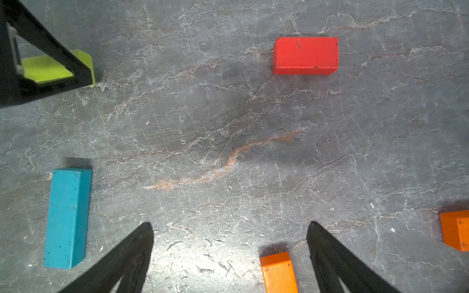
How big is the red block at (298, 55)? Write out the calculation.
True size ≈ 6.3 cm
Edges: (273, 55), (338, 55)
Size in pixels = 338 − 273 = 65 px
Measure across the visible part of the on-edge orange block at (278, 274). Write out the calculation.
True size ≈ 2.9 cm
Edges: (263, 278), (293, 271)
Size in pixels = √((293 − 263)² + (278 − 271)²) = 31 px
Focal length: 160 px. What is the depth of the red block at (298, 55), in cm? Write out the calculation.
Depth = focal length × true size / size in pixels = 160 × 6.3 / 65 = 15.5 cm
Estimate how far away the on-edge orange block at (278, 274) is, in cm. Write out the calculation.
Depth = focal length × true size / size in pixels = 160 × 2.9 / 31 = 15.0 cm
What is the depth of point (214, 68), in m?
0.180
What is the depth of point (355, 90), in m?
0.174
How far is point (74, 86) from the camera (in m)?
0.156
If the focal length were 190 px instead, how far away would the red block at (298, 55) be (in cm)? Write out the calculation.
Depth = focal length × true size / size in pixels = 190 × 6.3 / 65 = 18.4 cm
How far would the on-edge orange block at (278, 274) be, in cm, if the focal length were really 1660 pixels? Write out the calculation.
Depth = focal length × true size / size in pixels = 1660 × 2.9 / 31 = 155.3 cm
